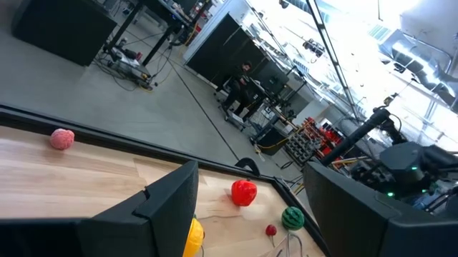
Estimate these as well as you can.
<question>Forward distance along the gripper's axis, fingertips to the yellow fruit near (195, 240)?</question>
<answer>12 centimeters</answer>
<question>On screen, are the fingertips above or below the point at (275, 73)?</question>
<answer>Below</answer>
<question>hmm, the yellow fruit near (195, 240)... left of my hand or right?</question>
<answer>Left</answer>
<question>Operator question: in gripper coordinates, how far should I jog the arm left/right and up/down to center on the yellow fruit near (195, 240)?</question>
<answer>Left 5 centimeters, down 17 centimeters</answer>
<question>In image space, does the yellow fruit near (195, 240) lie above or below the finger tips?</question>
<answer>Below</answer>
